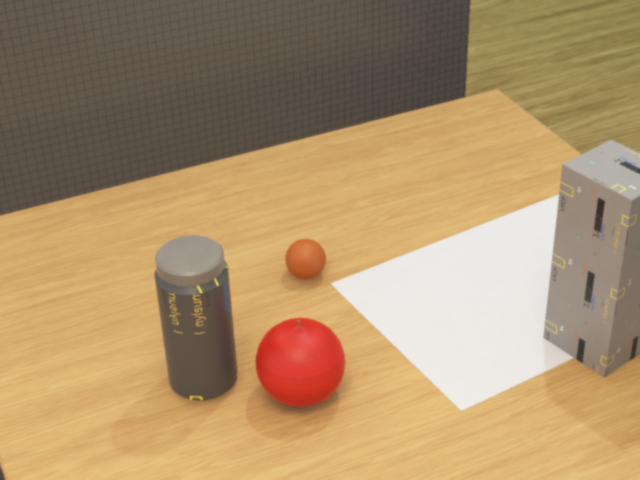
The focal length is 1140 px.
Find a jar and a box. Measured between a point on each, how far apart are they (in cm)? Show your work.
Jar: pixel (196, 317), depth ≈ 99.3 cm
Box: pixel (597, 260), depth ≈ 101.1 cm
Gap across the image ≈ 35.6 cm
Depth gap = 101.1 − 99.3 = 1.8 cm
Straight-line distance = √(gap across the image² + depth gap²) = √(35.6² + 1.8²) = 35.6 cm
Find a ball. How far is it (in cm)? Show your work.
Position in the image: (305, 259)
Opposite edges: (285, 259), (325, 259)
Size in the image = 325 − 285 = 40 px
True size ≈ 4.1 cm
Distance from the camera = focal length × true size / size in the image = 1140 × 4.1 / 40 = 116.8 cm
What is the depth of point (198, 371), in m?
1.028
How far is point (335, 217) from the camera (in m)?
1.298
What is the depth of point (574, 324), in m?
1.069
